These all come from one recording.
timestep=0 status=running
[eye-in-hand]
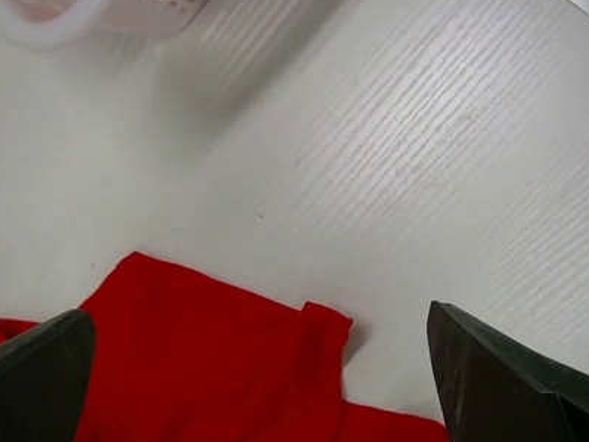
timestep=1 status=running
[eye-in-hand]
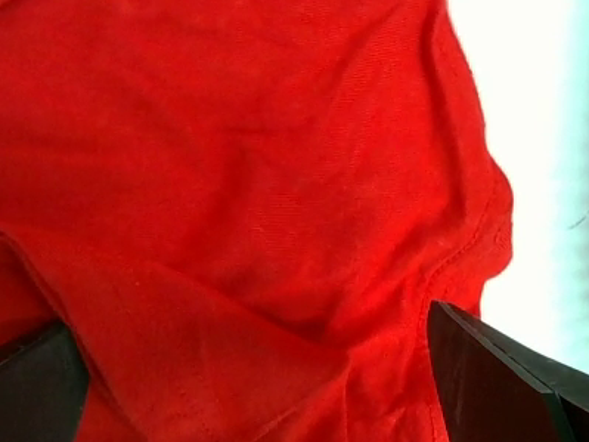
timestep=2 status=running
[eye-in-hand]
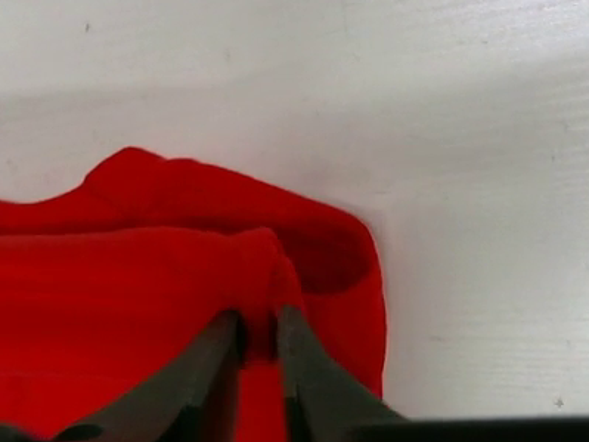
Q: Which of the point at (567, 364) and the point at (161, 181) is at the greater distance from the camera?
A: The point at (161, 181).
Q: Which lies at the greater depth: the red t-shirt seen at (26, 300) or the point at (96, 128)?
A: The point at (96, 128).
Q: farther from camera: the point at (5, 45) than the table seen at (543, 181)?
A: Yes.
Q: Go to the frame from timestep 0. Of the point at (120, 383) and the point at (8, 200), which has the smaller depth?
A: The point at (120, 383).
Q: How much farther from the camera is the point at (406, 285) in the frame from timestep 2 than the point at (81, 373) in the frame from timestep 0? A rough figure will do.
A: 7 centimetres.
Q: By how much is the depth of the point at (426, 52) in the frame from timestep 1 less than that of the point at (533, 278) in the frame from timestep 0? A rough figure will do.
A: 8 centimetres.
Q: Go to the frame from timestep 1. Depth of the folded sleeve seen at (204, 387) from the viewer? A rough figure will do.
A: Approximately 16 centimetres.
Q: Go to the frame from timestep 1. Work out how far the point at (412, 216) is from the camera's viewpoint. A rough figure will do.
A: Approximately 19 centimetres.
